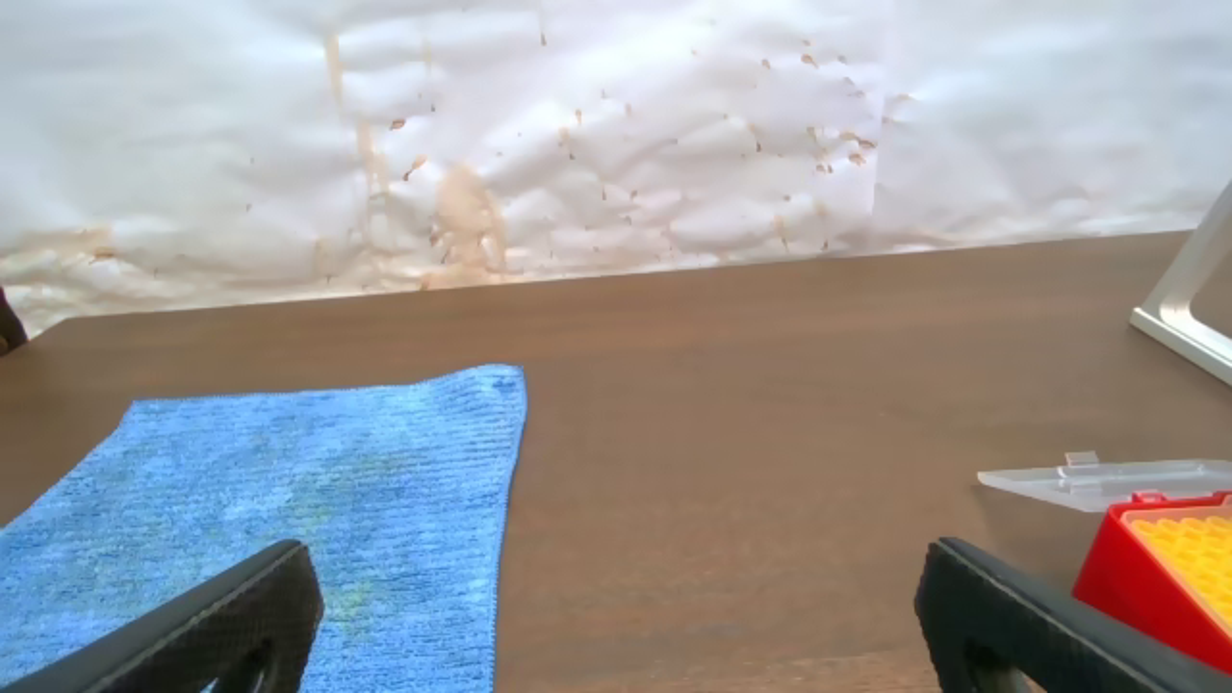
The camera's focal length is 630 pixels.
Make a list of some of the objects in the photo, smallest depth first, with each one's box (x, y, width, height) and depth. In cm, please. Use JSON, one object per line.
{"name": "red plastic box", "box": [1072, 491, 160, 183], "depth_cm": 23.9}
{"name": "blue cloth", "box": [0, 366, 527, 327], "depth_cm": 35.7}
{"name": "white metal stand", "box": [1130, 185, 102, 200], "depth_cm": 44.2}

